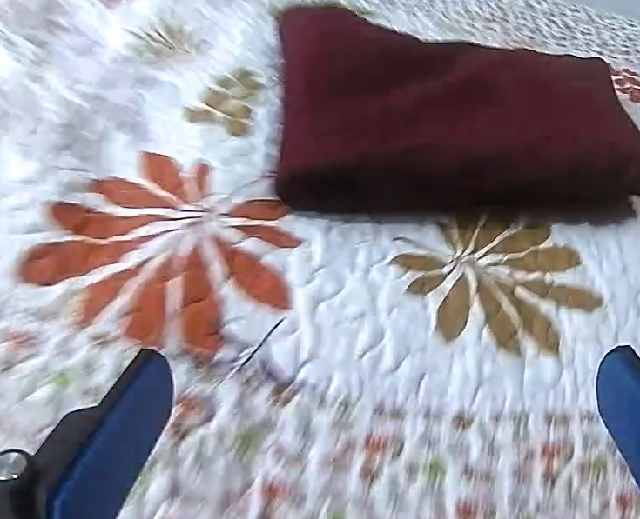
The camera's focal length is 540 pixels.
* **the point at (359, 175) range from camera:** 39.2 cm
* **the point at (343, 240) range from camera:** 37.5 cm
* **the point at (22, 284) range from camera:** 30.7 cm
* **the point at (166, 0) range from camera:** 52.6 cm
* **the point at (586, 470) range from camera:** 29.3 cm
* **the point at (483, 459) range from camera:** 29.4 cm
